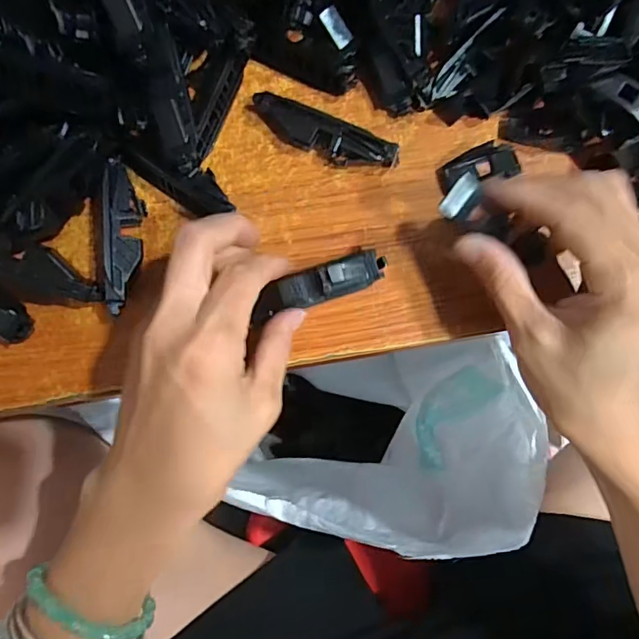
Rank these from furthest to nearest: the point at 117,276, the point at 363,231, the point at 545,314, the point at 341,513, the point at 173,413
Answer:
the point at 341,513, the point at 363,231, the point at 117,276, the point at 545,314, the point at 173,413

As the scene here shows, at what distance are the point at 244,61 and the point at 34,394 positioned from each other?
205 mm

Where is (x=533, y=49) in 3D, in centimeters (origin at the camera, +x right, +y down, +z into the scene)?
(10.9, -13.7, 25.5)

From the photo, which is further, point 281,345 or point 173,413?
point 281,345

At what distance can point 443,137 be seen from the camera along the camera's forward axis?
0.899 ft

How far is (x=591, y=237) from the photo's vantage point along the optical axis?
19.5cm

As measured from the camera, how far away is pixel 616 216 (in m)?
0.202

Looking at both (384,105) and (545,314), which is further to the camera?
(384,105)

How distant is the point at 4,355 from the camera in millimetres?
252

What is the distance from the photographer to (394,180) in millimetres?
270

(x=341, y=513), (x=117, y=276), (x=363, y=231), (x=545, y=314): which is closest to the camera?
(x=545, y=314)

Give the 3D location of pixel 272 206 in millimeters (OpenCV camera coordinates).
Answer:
(-25, -60, 267)

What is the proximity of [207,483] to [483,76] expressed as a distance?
0.242 metres

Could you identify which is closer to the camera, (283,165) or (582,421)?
(582,421)

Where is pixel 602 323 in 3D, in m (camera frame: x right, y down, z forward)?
(0.109, 0.002, 0.194)

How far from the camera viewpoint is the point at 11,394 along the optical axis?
245mm

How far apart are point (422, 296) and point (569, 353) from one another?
7.8 cm

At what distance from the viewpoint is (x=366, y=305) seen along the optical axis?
26.0cm

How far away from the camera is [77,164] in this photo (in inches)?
9.55

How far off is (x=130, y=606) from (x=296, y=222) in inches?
7.61

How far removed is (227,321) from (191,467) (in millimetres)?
58

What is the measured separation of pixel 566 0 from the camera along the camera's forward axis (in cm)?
24.6
